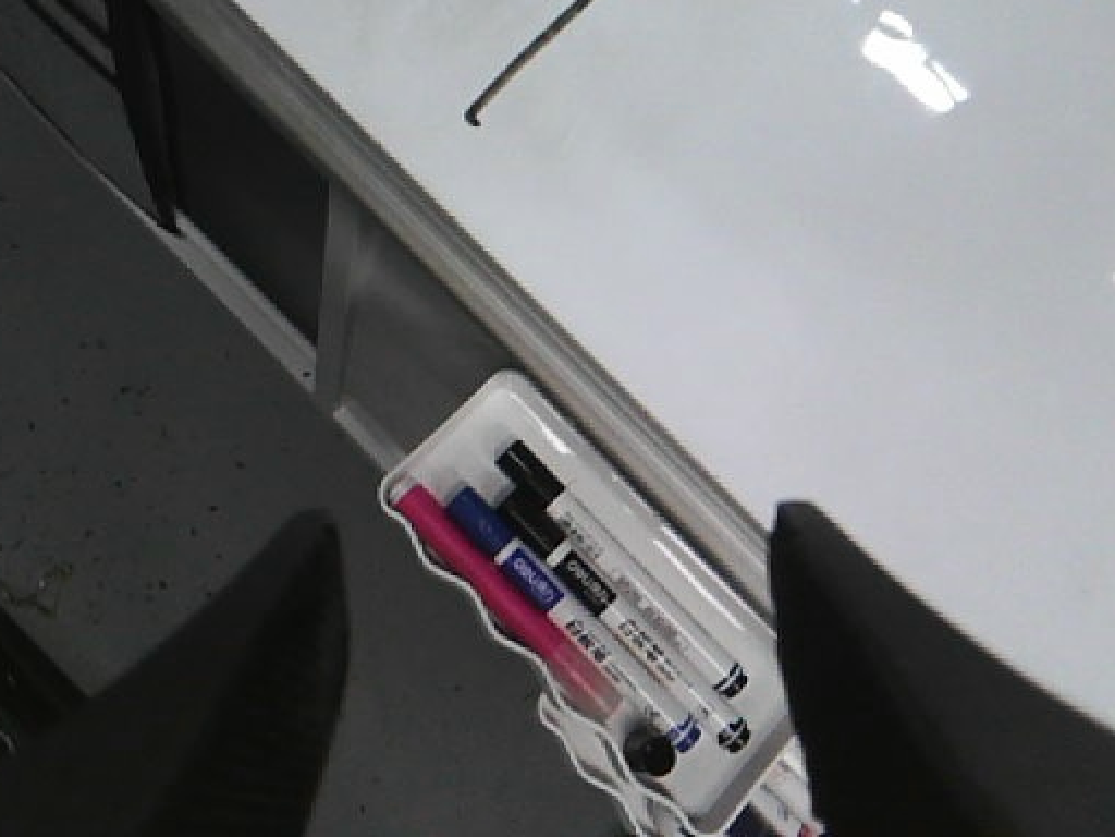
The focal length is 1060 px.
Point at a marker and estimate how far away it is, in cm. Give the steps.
Position in the image: (484, 526)
Edge pixels: (455, 497), (695, 741)
Apparent size = √((695 - 455)² + (741 - 497)²) = 342 px
Actual size ≈ 14.1 cm
Distance = focal length · actual size / apparent size = 1060 · 14.1 / 342 = 43.7 cm
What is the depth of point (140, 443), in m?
1.104
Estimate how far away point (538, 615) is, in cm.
45.0
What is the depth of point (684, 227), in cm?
30.7
